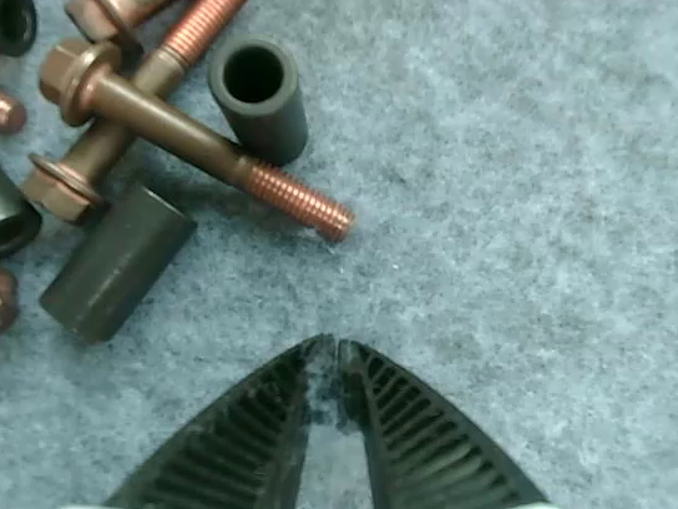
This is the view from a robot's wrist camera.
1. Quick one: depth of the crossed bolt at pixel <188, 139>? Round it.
0.13 m.
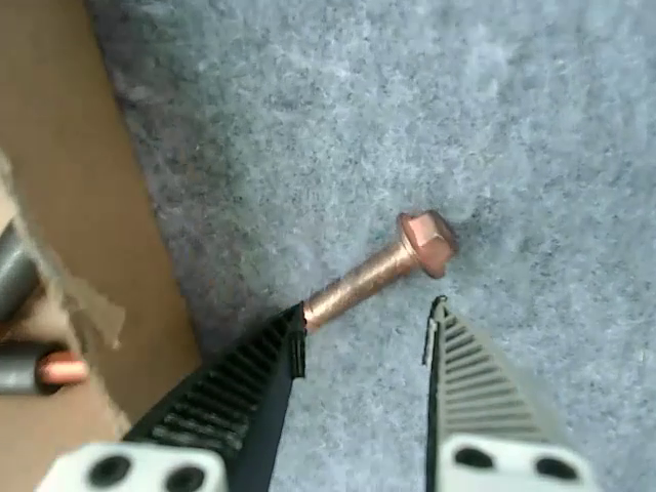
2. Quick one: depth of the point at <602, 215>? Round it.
0.13 m.
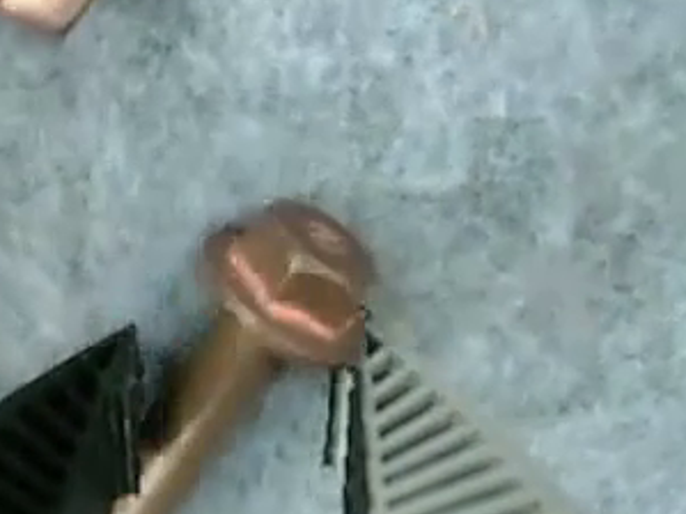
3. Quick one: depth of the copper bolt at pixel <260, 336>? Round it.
0.11 m.
